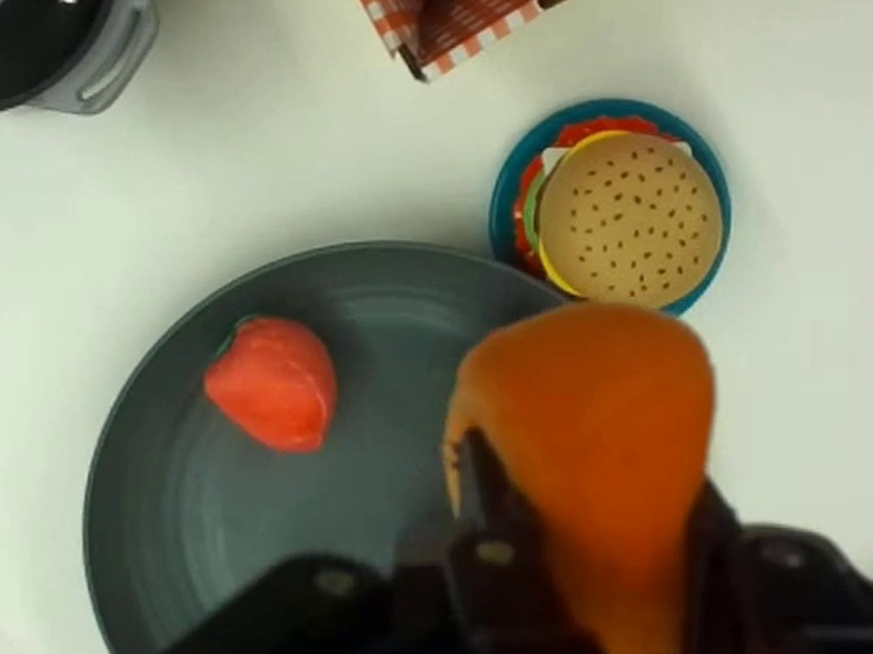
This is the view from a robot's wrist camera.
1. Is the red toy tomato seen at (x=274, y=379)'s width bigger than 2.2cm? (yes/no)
Yes
